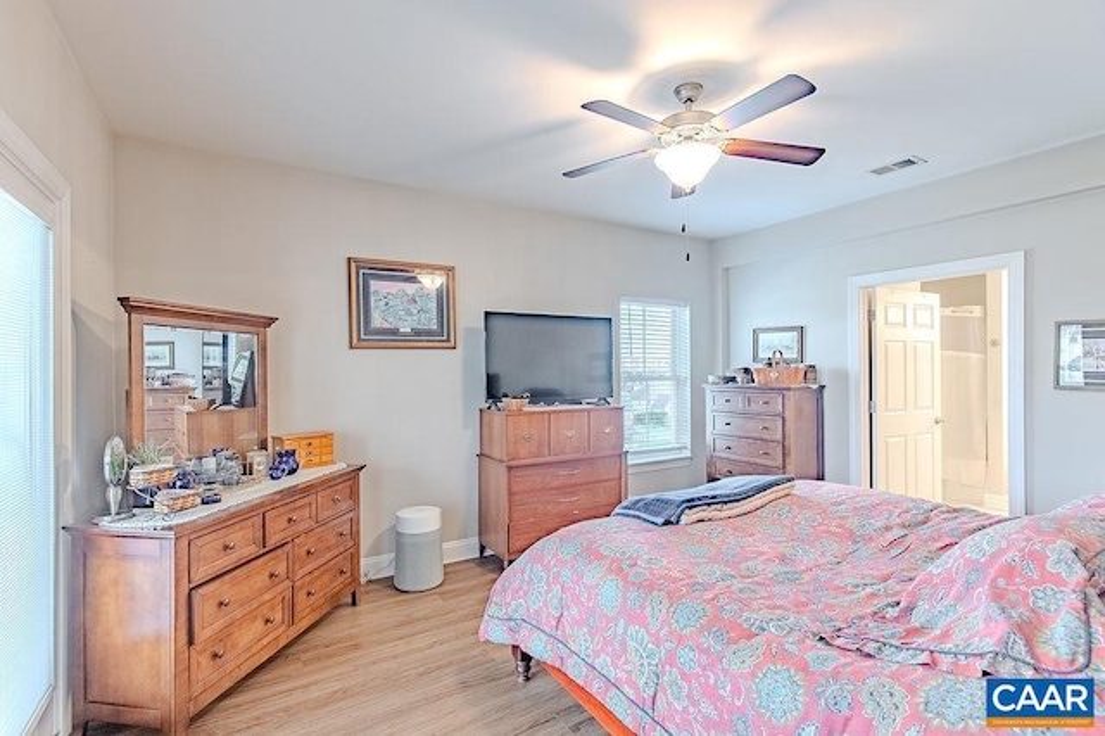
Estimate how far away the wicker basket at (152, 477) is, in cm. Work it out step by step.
Edges: (127, 474), (177, 474)
Real size ≈ 20.8 cm
Size in pixels = 177 - 127 = 50 px
Focal length ≈ 550 px
Depth = focal length · real size / size in pixels = 550 · 20.8 / 50 = 228.8 cm
